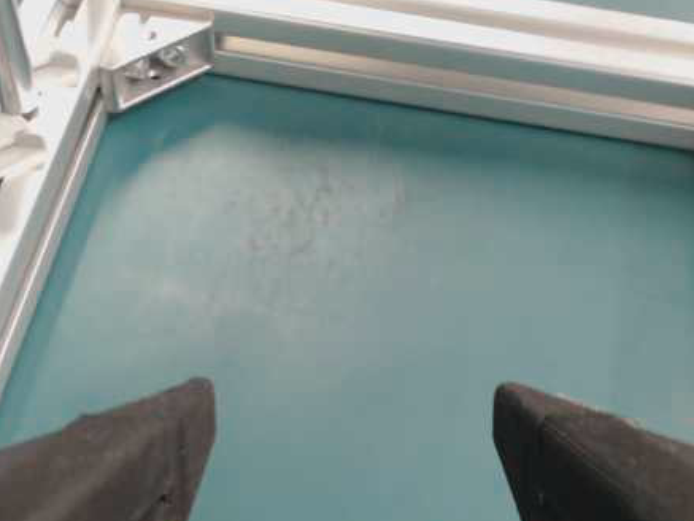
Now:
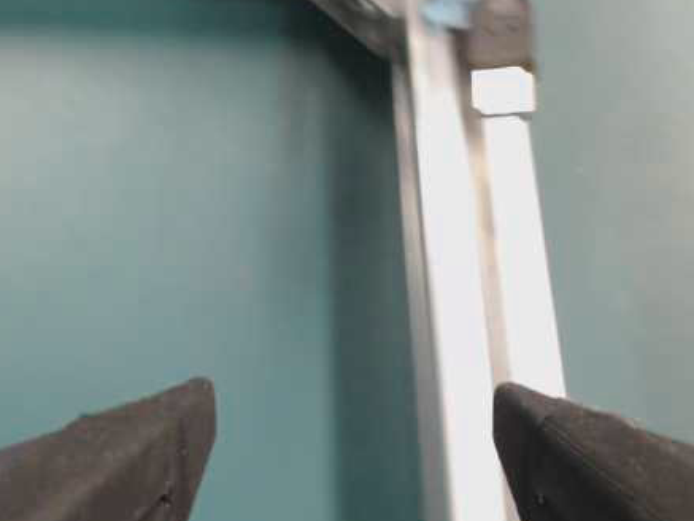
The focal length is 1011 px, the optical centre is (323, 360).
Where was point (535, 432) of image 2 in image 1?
on the gripper
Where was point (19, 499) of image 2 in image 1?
on the gripper
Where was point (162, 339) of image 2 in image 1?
hidden
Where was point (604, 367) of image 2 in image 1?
out of view
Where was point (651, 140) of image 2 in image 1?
out of view
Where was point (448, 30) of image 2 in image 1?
out of view
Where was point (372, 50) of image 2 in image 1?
out of view
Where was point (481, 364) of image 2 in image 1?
out of view
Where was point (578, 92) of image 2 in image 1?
out of view
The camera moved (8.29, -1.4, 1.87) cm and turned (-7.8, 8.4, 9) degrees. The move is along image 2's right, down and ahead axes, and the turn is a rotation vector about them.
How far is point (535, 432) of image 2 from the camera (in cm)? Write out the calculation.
Same point in image 1: it moves with the camera, so can't triangulate
Depth by eye ~ 13.7 cm
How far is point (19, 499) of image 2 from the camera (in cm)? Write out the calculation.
Same point in image 1: it moves with the camera, so can't triangulate
Depth by eye ~ 10.3 cm
